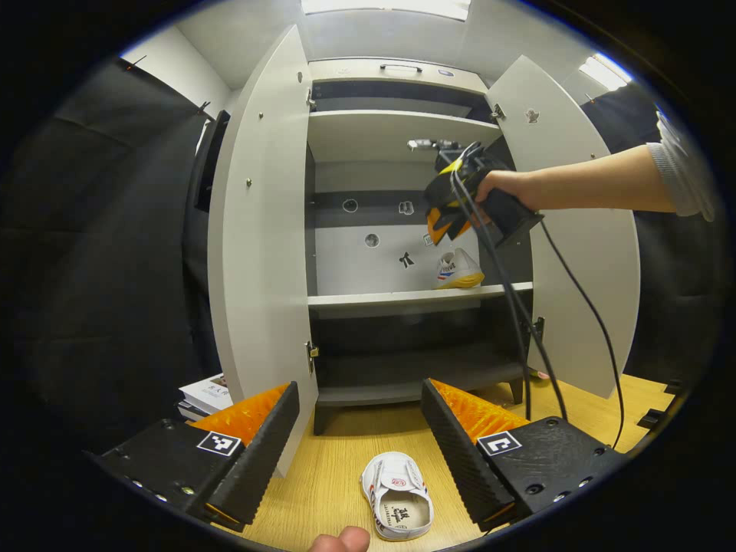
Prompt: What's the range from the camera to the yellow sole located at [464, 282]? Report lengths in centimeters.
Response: Relative to the camera, the yellow sole located at [464, 282] sits at a depth of 39.7 centimeters.

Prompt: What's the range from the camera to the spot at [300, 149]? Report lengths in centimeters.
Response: Relative to the camera, the spot at [300, 149] sits at a depth of 35.8 centimeters.

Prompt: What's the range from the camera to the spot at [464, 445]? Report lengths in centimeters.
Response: Relative to the camera, the spot at [464, 445] sits at a depth of 6.9 centimeters.

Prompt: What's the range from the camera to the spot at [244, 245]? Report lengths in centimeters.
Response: Relative to the camera, the spot at [244, 245] sits at a depth of 17.6 centimeters.

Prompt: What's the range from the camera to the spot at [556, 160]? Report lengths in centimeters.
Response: Relative to the camera, the spot at [556, 160] sits at a depth of 27.9 centimeters.

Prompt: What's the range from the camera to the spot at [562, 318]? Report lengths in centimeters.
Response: Relative to the camera, the spot at [562, 318] sits at a depth of 32.2 centimeters.

